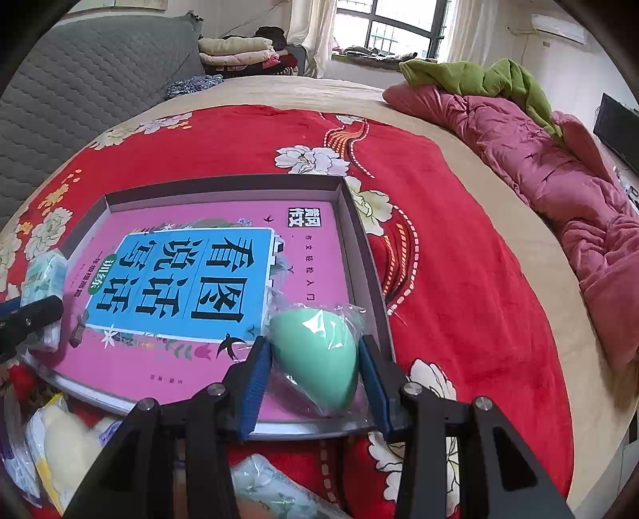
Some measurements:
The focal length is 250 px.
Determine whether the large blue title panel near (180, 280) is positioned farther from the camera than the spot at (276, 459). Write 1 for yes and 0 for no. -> 1
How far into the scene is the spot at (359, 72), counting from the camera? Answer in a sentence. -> The spot at (359, 72) has a depth from the camera of 1.861m.
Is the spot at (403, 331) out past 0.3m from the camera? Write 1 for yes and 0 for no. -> 0
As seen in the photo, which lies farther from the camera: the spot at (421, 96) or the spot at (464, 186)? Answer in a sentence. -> Between the spot at (421, 96) and the spot at (464, 186), the object deeper in the scene is the spot at (421, 96).
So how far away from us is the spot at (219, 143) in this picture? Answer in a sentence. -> Seen from the camera, the spot at (219, 143) lies at a depth of 0.328m.
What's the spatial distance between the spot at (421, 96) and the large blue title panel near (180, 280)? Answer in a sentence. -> The real-world distance between the spot at (421, 96) and the large blue title panel near (180, 280) is approximately 0.927m.
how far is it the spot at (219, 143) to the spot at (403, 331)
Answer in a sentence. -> In the real scene, the spot at (219, 143) and the spot at (403, 331) are separated by 0.374m, point to point.
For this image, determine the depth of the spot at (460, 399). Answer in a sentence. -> The picture puts the spot at (460, 399) at a depth of 0.136m.
